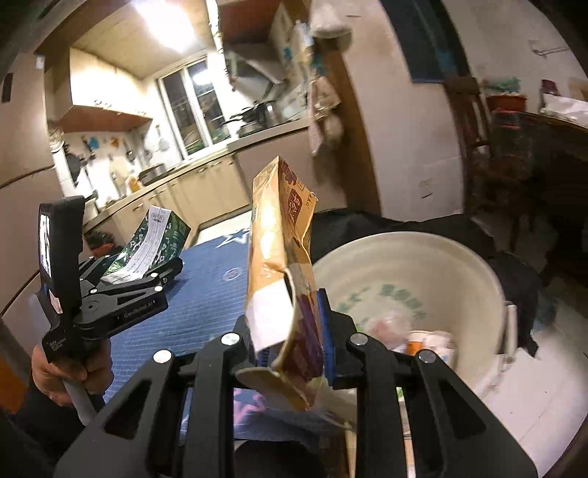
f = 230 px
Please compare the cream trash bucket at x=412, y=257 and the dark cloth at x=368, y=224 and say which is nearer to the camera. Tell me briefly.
Going with the cream trash bucket.
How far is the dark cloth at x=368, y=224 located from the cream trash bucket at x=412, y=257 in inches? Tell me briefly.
roughly 22.3 in
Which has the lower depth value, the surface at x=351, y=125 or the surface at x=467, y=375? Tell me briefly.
Closer: the surface at x=467, y=375
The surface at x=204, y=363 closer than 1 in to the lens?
no
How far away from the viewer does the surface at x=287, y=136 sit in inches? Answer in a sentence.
It's about 40.9 in away.
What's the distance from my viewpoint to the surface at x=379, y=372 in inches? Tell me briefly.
Roughly 2.4 in.
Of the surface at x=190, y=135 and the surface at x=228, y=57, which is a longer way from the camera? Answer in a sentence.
The more distant is the surface at x=190, y=135.
